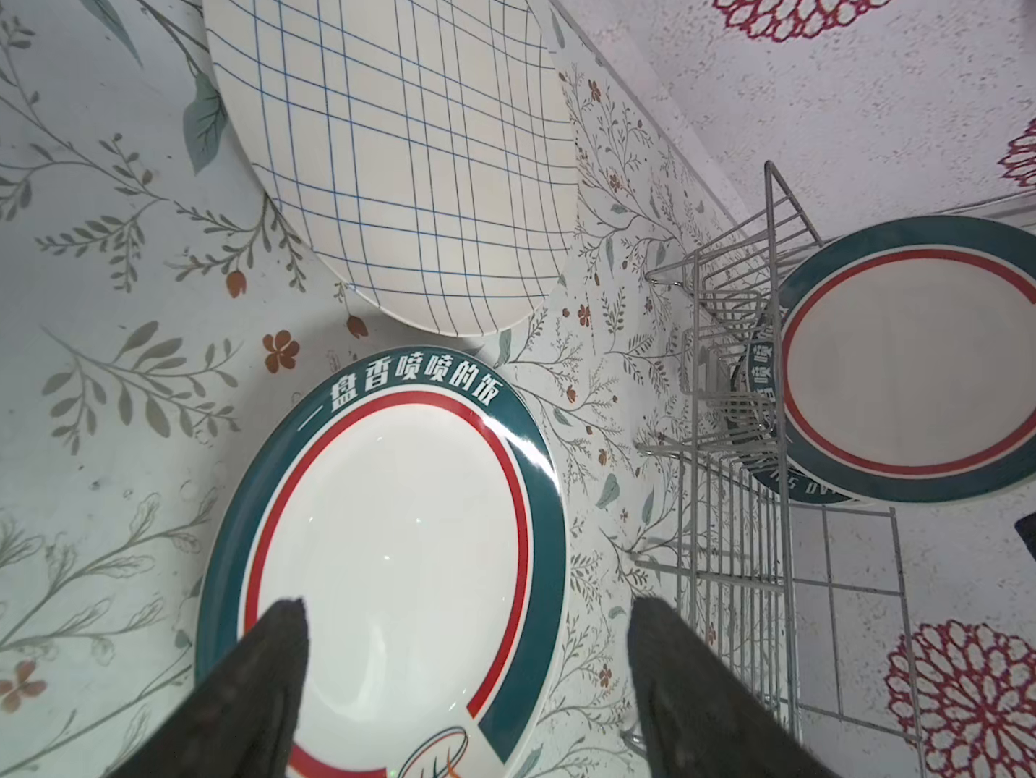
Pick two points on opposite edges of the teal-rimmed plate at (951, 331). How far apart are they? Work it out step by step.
Physical size ≈ 18.3 cm
Opposite edges: (948, 216), (952, 501)
Size in pixels = √((952 − 948)² + (501 − 216)²) = 285 px
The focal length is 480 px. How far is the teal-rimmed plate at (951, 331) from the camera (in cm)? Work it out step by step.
Depth = focal length × physical size / size in pixels = 480 × 18.3 / 285 = 30.8 cm
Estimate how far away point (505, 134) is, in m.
0.317
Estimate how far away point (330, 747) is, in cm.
19.3
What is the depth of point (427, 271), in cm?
25.8
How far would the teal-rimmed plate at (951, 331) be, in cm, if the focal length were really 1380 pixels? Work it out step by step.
Depth = focal length × physical size / size in pixels = 1380 × 18.3 / 285 = 88.6 cm
